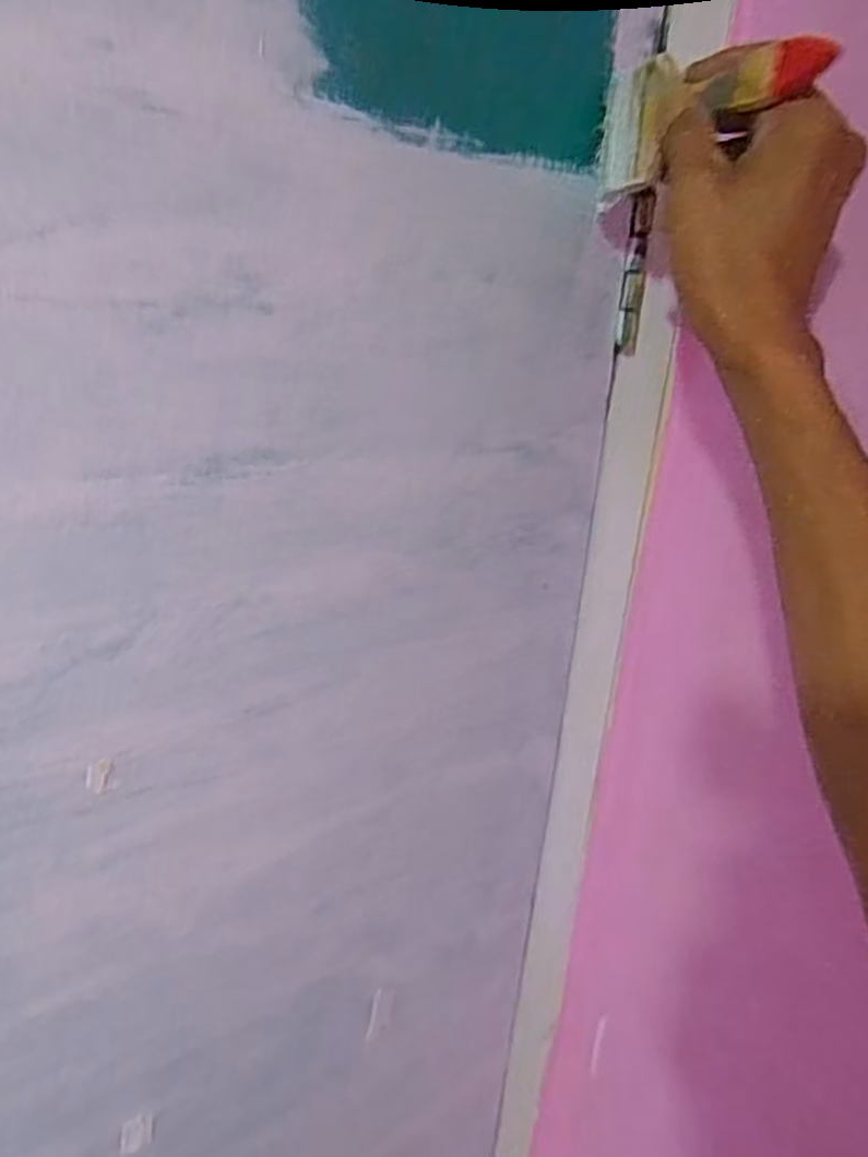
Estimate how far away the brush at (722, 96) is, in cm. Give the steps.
Edges: (599, 190), (839, 43)
True size across the line of sight ≈ 13.4 cm
Size in the image = √((839 - 599)² + (190 - 43)²) = 281 px
Focal length ≈ 780 px
Depth = focal length × true size / size in the image = 780 × 13.4 / 281 = 37.2 cm
